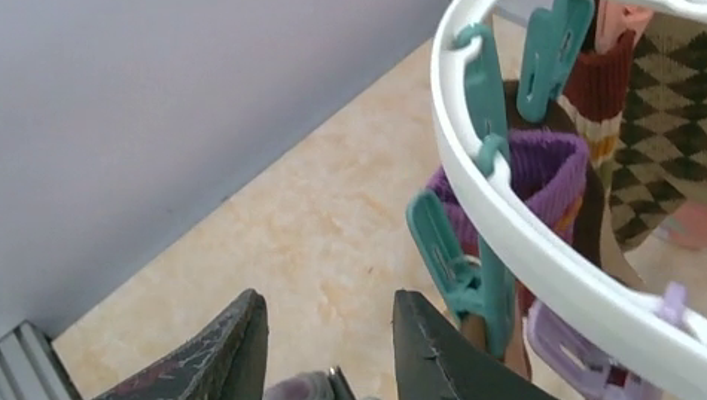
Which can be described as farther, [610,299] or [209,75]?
[209,75]

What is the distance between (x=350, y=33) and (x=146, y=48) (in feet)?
0.933

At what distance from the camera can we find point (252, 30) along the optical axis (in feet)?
2.458

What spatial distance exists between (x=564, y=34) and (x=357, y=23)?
2.092ft

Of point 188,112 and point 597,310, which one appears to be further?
point 188,112

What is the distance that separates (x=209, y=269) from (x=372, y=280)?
0.641ft

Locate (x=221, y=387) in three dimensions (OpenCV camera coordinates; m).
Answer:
(-0.018, 0.026, 0.089)

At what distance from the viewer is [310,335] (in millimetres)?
661

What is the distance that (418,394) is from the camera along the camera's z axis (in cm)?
10.0

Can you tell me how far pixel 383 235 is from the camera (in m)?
0.710

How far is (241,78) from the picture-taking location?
2.545 feet

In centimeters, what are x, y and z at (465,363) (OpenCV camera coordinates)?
(1.6, 2.4, 9.5)

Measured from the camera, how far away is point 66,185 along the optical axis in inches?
27.40

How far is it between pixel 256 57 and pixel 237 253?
236 millimetres

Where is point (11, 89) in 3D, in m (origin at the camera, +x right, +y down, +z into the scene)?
(-0.324, -0.104, 0.603)

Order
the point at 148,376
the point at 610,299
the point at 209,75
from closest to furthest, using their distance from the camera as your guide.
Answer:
1. the point at 148,376
2. the point at 610,299
3. the point at 209,75

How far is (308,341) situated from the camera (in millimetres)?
657

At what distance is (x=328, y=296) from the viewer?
683mm

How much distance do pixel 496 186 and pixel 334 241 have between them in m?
0.569

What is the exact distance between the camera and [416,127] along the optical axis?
792 mm

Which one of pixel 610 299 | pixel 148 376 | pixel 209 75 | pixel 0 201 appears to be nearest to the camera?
pixel 148 376

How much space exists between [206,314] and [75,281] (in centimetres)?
19.0

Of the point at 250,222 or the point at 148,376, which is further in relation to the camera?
the point at 250,222
